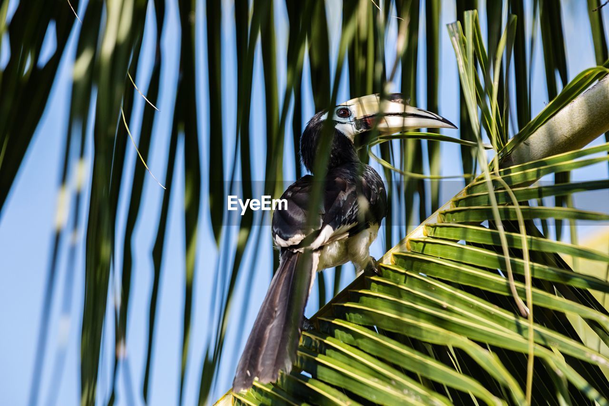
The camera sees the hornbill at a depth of 119.1 cm.
